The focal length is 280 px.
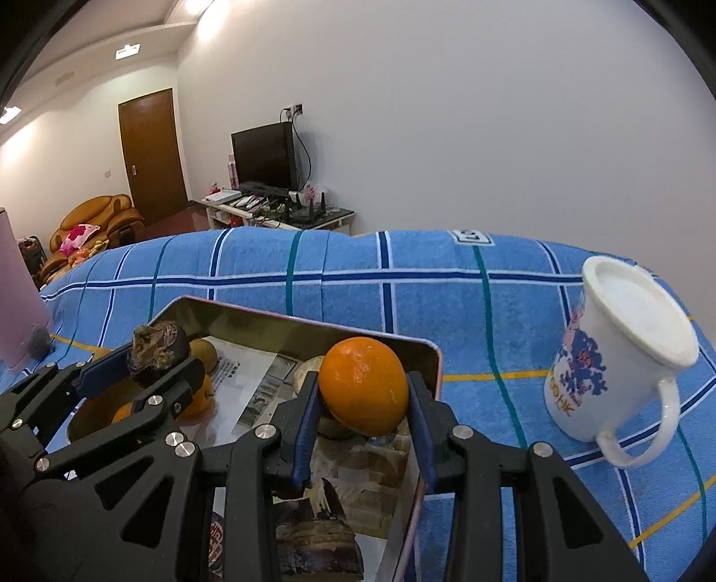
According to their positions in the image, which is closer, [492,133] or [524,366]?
[524,366]

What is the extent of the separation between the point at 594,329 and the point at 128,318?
38.8 cm

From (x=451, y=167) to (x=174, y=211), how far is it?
4.185 m

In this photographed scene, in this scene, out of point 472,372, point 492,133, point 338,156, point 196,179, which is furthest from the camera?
point 196,179

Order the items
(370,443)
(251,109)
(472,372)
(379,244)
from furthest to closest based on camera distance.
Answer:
(251,109) → (379,244) → (472,372) → (370,443)

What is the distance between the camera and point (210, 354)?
0.178 m

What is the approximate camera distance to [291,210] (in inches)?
55.78

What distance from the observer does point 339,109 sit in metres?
1.189

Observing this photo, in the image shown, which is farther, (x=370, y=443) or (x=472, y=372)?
(x=472, y=372)

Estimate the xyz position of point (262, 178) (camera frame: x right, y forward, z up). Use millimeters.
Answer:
(-687, 1674, 902)

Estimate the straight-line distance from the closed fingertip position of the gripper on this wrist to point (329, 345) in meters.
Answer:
0.048

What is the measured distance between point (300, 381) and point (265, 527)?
10.3 cm

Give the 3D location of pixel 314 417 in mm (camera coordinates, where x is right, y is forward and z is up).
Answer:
(-17, 92, -39)

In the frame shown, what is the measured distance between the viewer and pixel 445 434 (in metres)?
0.074

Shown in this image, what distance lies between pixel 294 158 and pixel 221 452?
5.529 ft

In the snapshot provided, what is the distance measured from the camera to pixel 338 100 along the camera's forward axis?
115.5 cm

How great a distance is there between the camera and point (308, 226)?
4.226 ft

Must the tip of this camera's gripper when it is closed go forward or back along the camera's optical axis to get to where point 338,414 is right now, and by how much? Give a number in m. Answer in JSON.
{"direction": "back", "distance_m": 0.031}

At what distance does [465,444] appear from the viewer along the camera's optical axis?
2.63 inches

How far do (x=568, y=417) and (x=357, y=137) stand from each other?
144.9 cm

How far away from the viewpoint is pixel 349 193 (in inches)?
56.70

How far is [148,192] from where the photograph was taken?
291.2 cm

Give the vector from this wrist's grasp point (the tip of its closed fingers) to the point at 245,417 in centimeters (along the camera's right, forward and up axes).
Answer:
(-7.6, 2.8, -3.4)

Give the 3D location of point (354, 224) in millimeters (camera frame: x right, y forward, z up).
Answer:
(-40, 1531, 482)

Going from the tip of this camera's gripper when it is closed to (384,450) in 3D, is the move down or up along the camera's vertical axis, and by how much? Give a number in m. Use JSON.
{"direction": "down", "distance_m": 0.044}

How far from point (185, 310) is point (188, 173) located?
432.2cm
